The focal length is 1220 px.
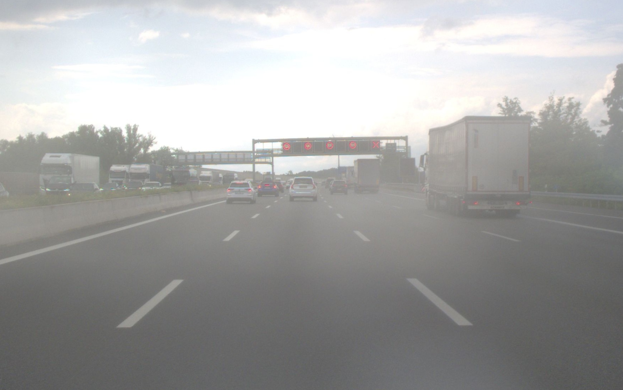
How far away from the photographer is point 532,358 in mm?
10324

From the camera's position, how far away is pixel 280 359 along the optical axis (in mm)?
10271

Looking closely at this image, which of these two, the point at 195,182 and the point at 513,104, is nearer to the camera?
the point at 513,104

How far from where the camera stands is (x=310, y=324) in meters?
12.8

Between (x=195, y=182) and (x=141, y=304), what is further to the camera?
(x=195, y=182)

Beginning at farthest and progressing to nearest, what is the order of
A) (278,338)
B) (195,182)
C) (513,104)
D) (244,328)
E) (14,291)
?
1. (195,182)
2. (513,104)
3. (14,291)
4. (244,328)
5. (278,338)

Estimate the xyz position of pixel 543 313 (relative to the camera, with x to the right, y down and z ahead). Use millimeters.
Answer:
(2614, 1325, 13801)

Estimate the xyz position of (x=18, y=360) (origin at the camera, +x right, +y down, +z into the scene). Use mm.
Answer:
(-2471, 1382, 10301)

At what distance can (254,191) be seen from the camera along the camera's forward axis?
74767mm

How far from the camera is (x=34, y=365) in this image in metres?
9.92

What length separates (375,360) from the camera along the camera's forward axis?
33.5 ft

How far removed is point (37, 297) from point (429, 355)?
262 inches

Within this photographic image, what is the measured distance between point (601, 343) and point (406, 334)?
196 centimetres

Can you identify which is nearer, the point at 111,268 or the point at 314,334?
the point at 314,334

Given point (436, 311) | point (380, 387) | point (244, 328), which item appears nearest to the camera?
point (380, 387)

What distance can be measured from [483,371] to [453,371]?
0.79ft

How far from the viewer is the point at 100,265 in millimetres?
21417

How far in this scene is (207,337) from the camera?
457 inches

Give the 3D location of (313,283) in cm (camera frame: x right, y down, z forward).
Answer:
(3, 128, 1788)

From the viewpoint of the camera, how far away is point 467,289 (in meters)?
16.9

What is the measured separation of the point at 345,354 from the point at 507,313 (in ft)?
13.1

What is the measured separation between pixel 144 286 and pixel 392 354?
727 centimetres

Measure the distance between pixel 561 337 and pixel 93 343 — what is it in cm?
444
